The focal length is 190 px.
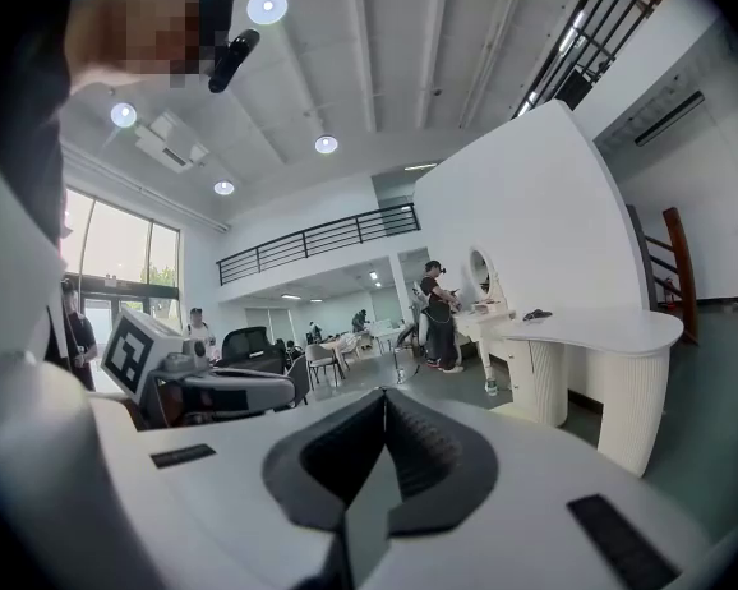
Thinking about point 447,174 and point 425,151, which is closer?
point 447,174

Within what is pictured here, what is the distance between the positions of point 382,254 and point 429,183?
6.973ft

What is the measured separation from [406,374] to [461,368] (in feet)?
2.954

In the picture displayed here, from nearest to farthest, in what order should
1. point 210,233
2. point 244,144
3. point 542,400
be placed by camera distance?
point 542,400 < point 244,144 < point 210,233

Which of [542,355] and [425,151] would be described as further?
[425,151]

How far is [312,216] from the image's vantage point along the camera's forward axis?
17.355 feet

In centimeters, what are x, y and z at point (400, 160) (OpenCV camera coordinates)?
(88.6, -405.4, 502.5)

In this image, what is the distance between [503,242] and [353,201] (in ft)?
14.892

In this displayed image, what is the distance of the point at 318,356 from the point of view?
315.3 cm

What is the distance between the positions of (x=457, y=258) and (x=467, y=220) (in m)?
0.795

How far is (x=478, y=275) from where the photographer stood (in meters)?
2.397

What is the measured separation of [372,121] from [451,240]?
4.589m

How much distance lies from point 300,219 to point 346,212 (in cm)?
139.0

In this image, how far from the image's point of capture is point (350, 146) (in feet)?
16.993

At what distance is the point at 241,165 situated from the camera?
184.22 inches

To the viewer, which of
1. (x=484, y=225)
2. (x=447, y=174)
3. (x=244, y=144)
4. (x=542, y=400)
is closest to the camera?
(x=542, y=400)

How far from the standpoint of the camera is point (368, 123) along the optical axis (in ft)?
14.955

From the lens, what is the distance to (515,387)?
1.042m

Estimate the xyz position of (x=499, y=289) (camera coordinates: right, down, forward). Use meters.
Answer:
(1.469, -0.064, 1.886)

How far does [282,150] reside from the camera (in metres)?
4.770

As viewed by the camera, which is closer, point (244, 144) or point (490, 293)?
point (490, 293)

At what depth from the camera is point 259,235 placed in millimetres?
5465

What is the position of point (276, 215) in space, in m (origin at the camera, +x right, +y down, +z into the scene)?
(-2.883, -2.450, 5.441)
